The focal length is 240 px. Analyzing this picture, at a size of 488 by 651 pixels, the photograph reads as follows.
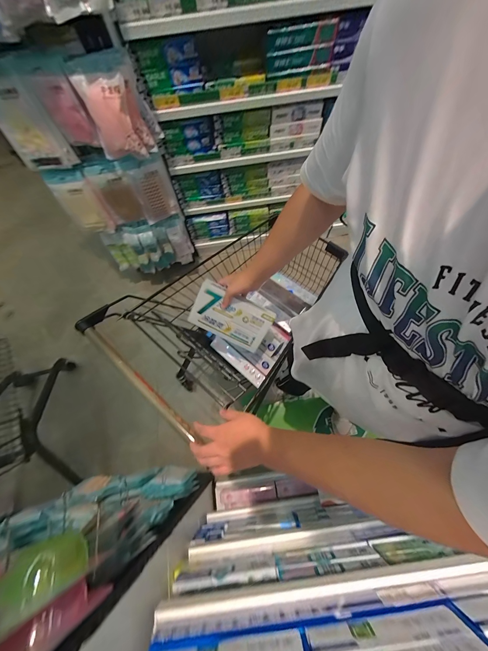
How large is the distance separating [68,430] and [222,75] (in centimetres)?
177.0

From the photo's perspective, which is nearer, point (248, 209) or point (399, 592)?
point (399, 592)

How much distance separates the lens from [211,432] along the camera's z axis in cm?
45.1

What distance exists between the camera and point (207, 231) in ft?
4.90

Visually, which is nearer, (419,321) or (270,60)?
(419,321)

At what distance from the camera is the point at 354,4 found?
0.76 m

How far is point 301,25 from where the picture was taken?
792 millimetres

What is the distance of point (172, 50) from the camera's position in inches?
31.78

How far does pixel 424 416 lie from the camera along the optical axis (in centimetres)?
29.3

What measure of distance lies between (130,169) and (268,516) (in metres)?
1.38

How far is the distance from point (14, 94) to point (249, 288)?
947 mm

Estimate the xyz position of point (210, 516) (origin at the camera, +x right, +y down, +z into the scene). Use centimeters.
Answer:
(-12.0, 67.5, 86.8)

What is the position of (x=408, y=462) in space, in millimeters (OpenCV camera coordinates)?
(183, 152, 273)

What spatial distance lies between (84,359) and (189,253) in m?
0.87

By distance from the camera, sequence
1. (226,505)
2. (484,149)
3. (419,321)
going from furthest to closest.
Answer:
(226,505), (419,321), (484,149)

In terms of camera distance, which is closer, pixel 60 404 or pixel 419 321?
pixel 419 321

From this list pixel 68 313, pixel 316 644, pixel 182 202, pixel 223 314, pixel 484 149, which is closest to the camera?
pixel 484 149

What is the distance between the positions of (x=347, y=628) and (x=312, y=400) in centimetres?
98.4

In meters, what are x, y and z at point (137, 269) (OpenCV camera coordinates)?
(-0.650, -0.340, 1.494)

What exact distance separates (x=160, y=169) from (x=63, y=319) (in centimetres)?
107.1

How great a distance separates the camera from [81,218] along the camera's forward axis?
1082 mm

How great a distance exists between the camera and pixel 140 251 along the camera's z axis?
4.266 feet

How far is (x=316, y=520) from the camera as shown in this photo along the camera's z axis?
72.7cm
